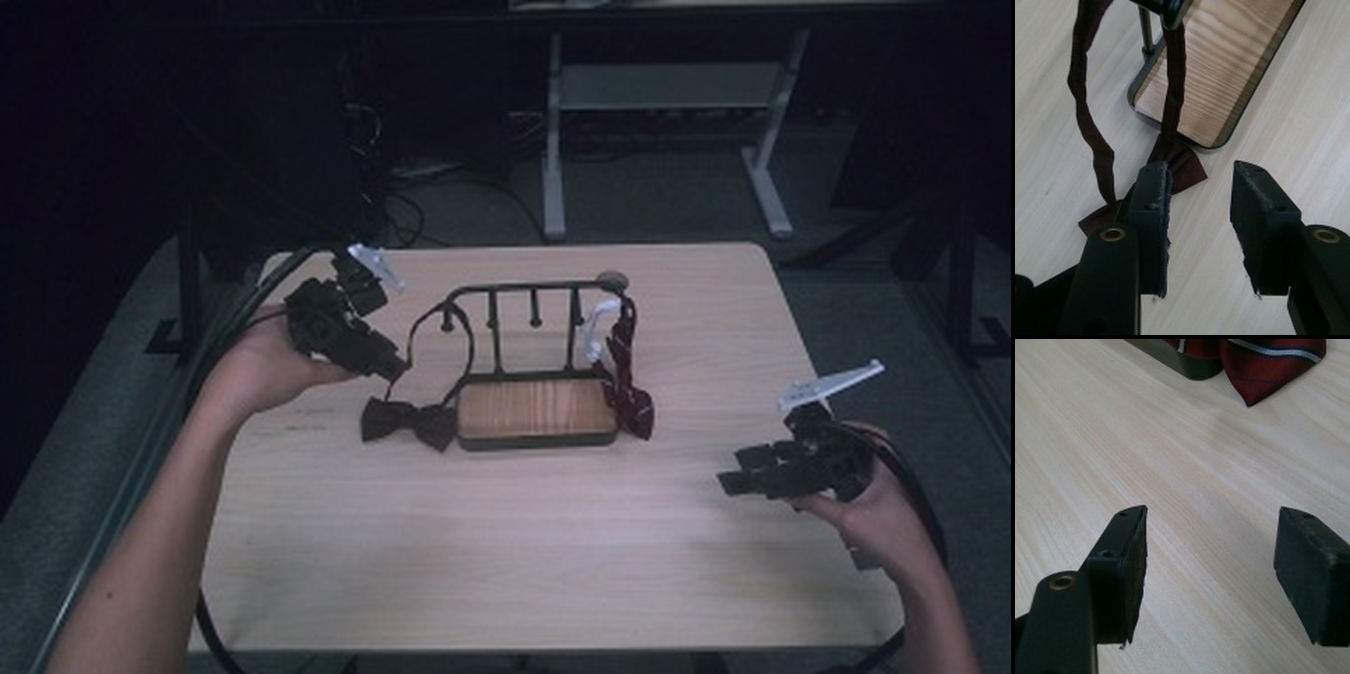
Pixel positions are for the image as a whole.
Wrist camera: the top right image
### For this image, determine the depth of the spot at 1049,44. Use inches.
12.0 inches

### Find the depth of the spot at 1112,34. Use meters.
0.306 meters

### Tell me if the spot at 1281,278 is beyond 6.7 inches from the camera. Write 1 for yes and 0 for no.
0

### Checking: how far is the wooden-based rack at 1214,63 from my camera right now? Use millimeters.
291 millimeters

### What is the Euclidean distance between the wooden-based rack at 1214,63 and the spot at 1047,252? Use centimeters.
23.6 centimeters

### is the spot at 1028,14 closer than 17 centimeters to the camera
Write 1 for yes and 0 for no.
0

